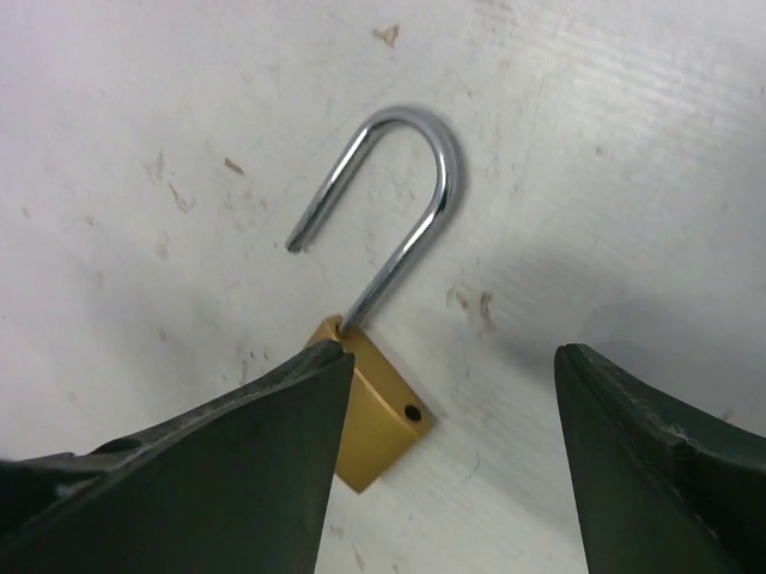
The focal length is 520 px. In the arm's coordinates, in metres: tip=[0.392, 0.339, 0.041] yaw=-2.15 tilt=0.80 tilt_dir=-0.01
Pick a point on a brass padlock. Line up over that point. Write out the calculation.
Brass padlock: pixel (388, 417)
Going straight down, the gripper lands at: (494, 323)
Offset right in the image: about -0.034 m
Offset up in the image: about -0.037 m
Image right, in the arm's axes = (cos(yaw), sin(yaw)) = (cos(-2.15), sin(-2.15)) = (-0.547, -0.837)
Image up, in the arm's axes = (-sin(yaw), cos(yaw)) = (0.837, -0.547)
Move = offset right * image right + offset up * image up = -0.034 * (-0.547, -0.837) + (-0.037) * (0.837, -0.547) = (-0.012, 0.049) m
New position = tip + move = (0.392, 0.339) + (-0.012, 0.049) = (0.380, 0.388) m
Length of the move = sqrt((-0.012)^2 + 0.049^2) = 0.050 m
Lined up already (within 0.02 m)? 0.050 >= 0.02, so no
